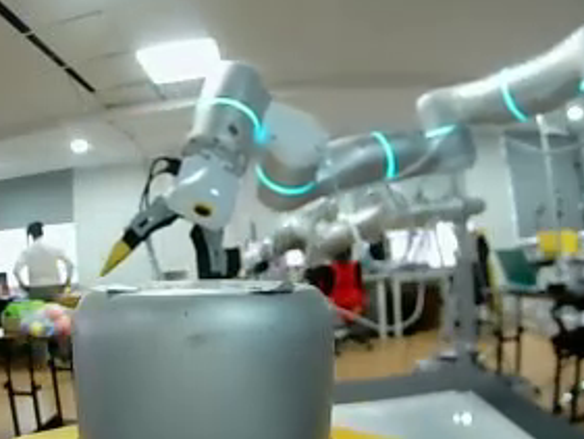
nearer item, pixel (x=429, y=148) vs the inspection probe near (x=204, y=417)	The inspection probe near (x=204, y=417)
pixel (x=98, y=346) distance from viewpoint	7.0 cm
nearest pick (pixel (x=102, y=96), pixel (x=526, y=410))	Pixel (x=526, y=410)
